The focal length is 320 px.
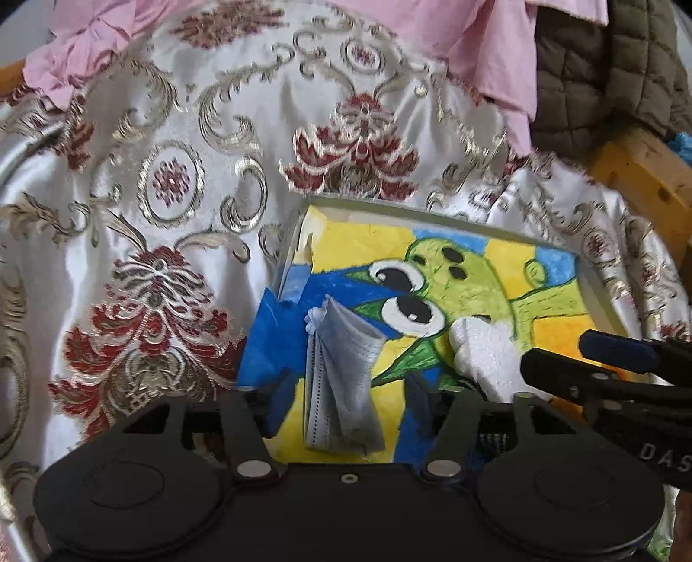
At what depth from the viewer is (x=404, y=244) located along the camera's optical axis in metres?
0.324

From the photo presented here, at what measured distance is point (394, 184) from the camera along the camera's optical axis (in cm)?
37.5

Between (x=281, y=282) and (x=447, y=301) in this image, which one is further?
(x=447, y=301)

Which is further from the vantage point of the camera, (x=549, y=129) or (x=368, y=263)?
(x=549, y=129)

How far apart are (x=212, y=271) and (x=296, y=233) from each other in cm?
8.6

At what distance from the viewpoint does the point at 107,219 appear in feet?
0.708

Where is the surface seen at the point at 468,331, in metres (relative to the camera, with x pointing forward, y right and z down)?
(0.241, 0.093, 0.026)

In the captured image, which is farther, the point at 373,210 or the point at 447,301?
the point at 373,210

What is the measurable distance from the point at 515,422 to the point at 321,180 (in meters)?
0.314

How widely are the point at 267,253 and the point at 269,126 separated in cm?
13.7

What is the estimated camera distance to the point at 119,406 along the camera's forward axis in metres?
0.148

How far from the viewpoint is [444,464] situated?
0.060 metres

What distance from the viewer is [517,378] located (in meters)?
0.208

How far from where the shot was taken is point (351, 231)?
0.321 metres

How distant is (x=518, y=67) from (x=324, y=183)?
1.522ft

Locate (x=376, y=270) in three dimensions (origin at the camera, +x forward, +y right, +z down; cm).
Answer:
(29.7, 2.4, -2.5)

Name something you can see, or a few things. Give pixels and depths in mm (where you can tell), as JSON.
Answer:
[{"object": "shallow tray", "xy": [432, 218], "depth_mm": 335}, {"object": "dark quilted jacket", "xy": [604, 74]}, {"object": "white satin cloth", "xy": [152, 193], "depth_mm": 240}, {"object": "folded grey face mask", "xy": [342, 372]}]

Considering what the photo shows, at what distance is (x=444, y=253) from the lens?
0.327 m
